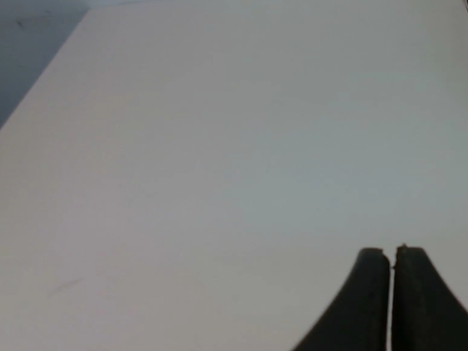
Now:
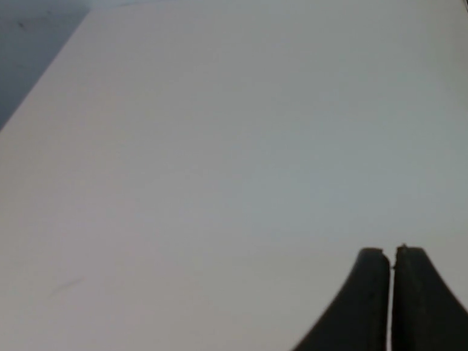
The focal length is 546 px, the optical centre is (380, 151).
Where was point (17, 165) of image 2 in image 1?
[16, 166]
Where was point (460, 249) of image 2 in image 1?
[460, 249]
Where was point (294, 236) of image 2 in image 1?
[294, 236]
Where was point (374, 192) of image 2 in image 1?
[374, 192]
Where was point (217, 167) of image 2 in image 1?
[217, 167]
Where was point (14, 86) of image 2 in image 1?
[13, 87]
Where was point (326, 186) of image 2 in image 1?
[326, 186]
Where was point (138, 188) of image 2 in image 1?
[137, 189]
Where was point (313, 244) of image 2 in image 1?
[313, 244]
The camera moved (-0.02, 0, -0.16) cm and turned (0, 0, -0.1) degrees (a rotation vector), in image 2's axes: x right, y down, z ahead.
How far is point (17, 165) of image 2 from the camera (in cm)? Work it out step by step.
Same point in image 1: (16, 166)
Lens distortion: small
Corrected for the turn = (16, 166) rotated by (0, 0, 0.1) degrees = (16, 165)
Shift in x = 16 - 17 = -1 px, too small to triangulate
Depth by eye ≈ 38.8 cm
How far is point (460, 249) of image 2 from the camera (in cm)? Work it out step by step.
Same point in image 1: (460, 249)
Lens distortion: small
Corrected for the turn = (460, 249) rotated by (0, 0, 0.1) degrees = (460, 249)
Shift in x = 460 - 460 = 0 px, too small to triangulate
Depth by eye ≈ 29.7 cm
